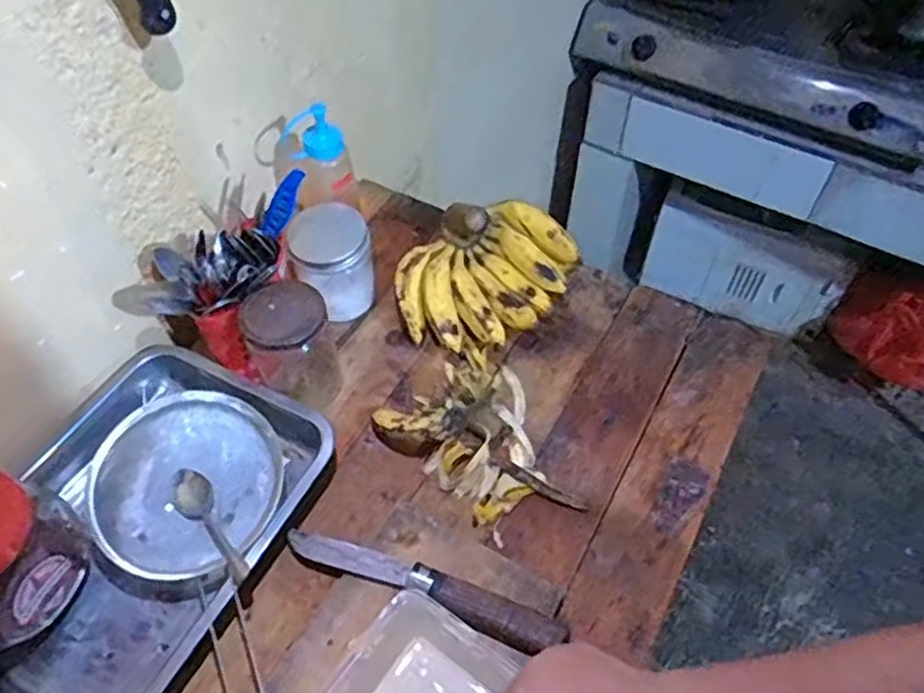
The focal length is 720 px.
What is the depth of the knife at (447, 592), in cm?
63.4
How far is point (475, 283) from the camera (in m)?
0.754
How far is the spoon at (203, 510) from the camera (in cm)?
66.3
